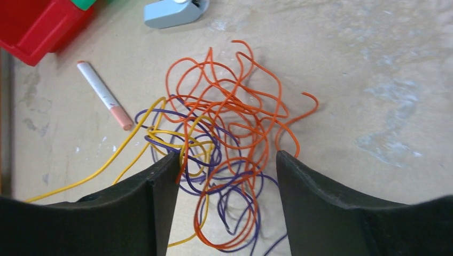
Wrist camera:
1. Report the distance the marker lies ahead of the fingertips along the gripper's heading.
0.106 m
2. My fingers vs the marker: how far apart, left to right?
0.132 m to the left
